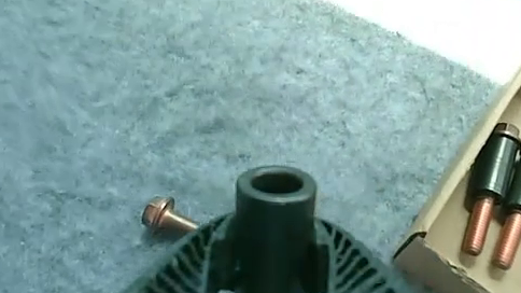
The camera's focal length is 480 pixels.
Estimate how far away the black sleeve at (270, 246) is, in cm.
10.9
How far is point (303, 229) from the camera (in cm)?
10.4
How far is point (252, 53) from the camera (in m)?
0.301
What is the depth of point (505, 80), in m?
0.304
